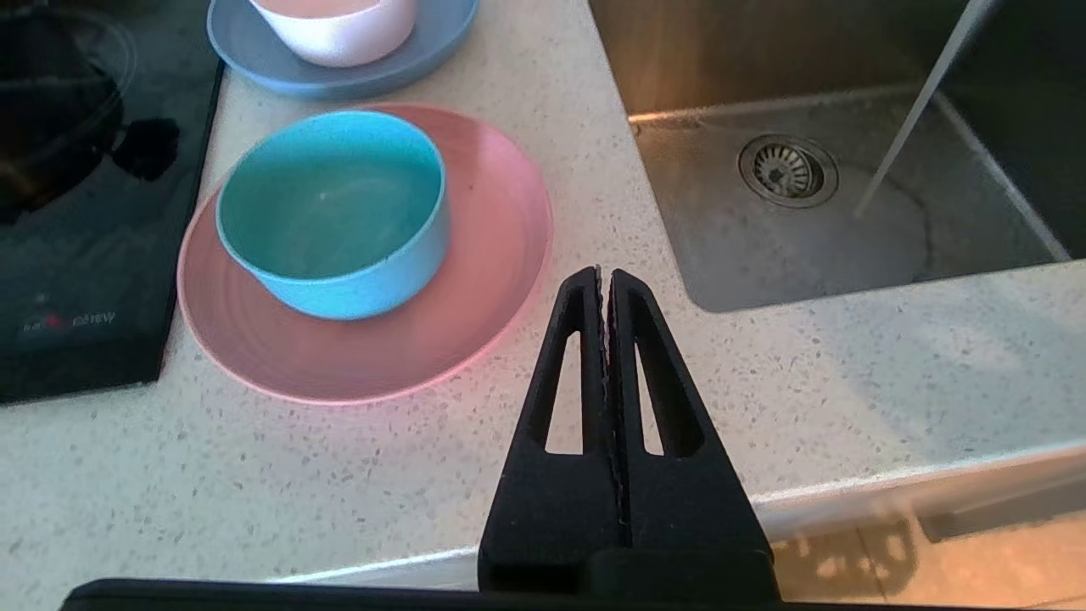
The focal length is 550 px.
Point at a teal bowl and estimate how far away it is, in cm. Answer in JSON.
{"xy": [336, 212], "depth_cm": 32.9}
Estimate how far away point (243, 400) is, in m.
0.29
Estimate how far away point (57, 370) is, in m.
0.29
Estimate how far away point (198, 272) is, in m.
0.30
